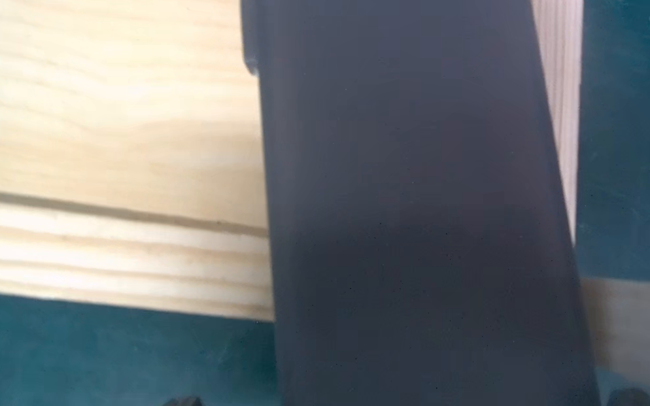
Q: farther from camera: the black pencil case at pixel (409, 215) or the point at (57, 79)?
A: I think the point at (57, 79).
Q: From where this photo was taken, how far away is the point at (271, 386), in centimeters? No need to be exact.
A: 14 cm, roughly.
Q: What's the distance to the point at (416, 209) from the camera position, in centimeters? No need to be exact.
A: Depth: 10 cm.
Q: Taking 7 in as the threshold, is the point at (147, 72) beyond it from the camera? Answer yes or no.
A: no
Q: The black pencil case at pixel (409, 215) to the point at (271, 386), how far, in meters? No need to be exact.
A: The distance is about 0.07 m.
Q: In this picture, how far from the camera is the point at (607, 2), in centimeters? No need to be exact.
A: Close to 16 cm.
